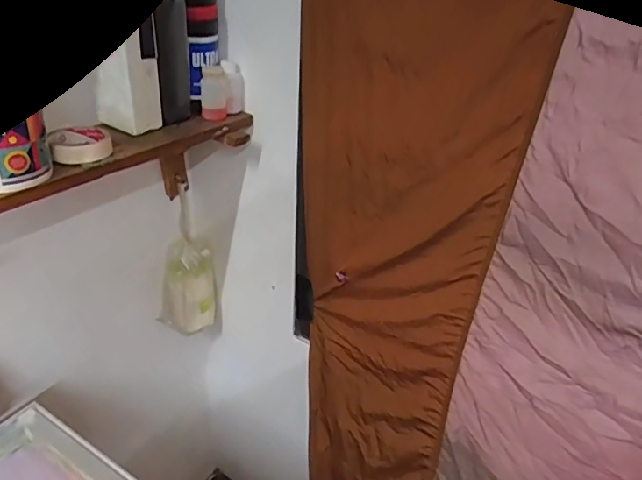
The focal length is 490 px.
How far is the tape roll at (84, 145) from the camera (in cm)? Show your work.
Edge pixels: (50, 147), (112, 144)
Real size ~ 8.9 cm
Size in pixels = sqrt((112 - 50)**2 + (147 - 144)**2) = 62 px
Depth = focal length * real size / size in pixels = 490 * 8.9 / 62 = 70.3 cm
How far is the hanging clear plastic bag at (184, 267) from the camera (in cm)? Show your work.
Edge pixels: (186, 184), (168, 325)
Real size ~ 32.7 cm
Size in pixels = sqrt((186 - 168)**2 + (325 - 184)**2) = 142 px
Depth = focal length * real size / size in pixels = 490 * 32.7 / 142 = 112.8 cm
